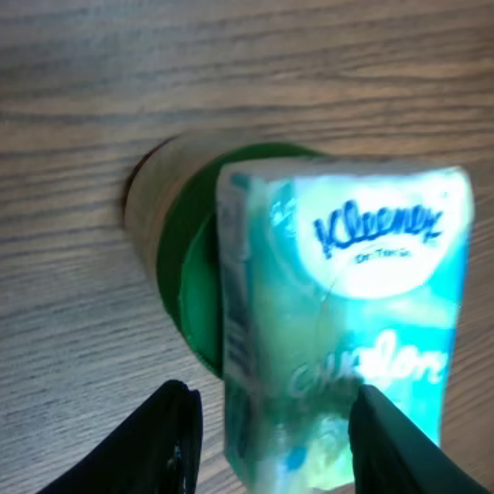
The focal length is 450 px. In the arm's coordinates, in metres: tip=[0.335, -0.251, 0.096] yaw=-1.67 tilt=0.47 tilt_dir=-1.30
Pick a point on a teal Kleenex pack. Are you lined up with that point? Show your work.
Teal Kleenex pack: at (343, 231)
Going straight down, the gripper lands at: (266, 405)
Gap right in the image: about 0.011 m
Gap up in the image: about 0.039 m
Image right, in the arm's axes = (cos(yaw), sin(yaw)) = (cos(-1.67), sin(-1.67)) = (-0.099, -0.995)
Image up, in the arm's axes = (-sin(yaw), cos(yaw)) = (0.995, -0.099)
Move = gap right * image right + gap up * image up = 0.011 * (-0.099, -0.995) + 0.039 * (0.995, -0.099) = (0.038, -0.015) m
Target = tip + move = (0.335, -0.251) + (0.038, -0.015) = (0.373, -0.266) m
Distance to move = sqrt(0.038^2 + (-0.015)^2) = 0.041 m
Lined up (within 0.02 m)? 0.041 >= 0.02, so no
